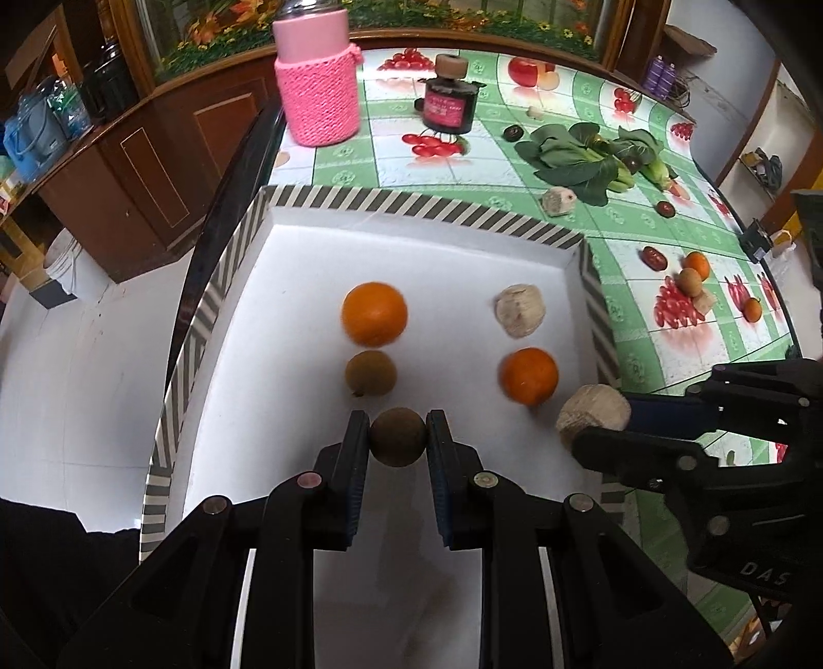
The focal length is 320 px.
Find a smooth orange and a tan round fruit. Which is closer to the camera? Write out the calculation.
Smooth orange: at (373, 314), depth ≈ 15.3 cm
Tan round fruit: at (398, 430), depth ≈ 11.0 cm
Depths: 11.0 < 15.3
Answer: tan round fruit
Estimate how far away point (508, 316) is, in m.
0.176
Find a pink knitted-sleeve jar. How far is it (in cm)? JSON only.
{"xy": [318, 91], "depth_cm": 21.7}
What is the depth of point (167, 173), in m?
0.883
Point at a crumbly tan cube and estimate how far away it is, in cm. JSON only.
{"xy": [598, 405], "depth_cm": 10.1}
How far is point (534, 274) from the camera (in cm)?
20.7
